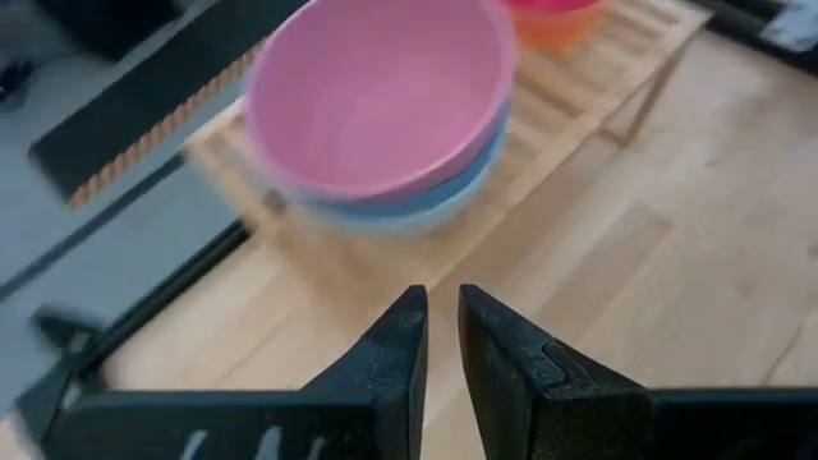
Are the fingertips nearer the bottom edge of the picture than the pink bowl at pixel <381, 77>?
yes
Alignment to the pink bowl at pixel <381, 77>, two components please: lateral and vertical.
3.0 centimetres left, 5.9 centimetres up
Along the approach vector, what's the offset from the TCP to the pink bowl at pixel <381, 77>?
17.8 centimetres
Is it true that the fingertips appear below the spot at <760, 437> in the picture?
no
